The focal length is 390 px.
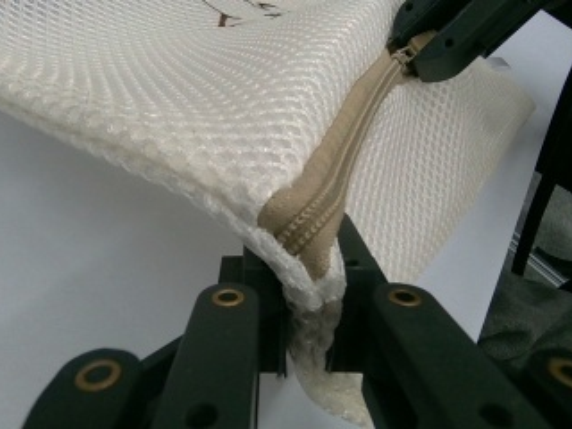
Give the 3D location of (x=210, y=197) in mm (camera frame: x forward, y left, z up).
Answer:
(76, 15, 3)

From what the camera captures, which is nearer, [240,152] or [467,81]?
[240,152]

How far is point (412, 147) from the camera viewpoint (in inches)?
6.82

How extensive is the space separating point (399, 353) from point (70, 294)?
9.3 cm

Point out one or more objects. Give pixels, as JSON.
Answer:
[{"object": "beige zipper", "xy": [322, 190]}]

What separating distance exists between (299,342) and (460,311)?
0.329 feet

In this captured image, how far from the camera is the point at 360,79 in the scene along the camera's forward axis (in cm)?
12.6

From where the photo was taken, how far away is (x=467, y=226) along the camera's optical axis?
191mm

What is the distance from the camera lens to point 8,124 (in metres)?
0.127

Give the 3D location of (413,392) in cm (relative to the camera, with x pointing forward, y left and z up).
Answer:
(5.4, -1.7, -2.4)

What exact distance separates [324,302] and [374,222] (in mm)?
73

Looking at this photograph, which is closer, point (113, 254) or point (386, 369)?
point (386, 369)

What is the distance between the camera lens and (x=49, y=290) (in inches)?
4.15

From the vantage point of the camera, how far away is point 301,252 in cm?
7.6

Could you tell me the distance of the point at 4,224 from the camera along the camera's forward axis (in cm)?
11.0

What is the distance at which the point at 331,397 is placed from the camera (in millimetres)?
90

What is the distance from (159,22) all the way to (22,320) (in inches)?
5.33

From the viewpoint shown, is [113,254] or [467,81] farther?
[467,81]
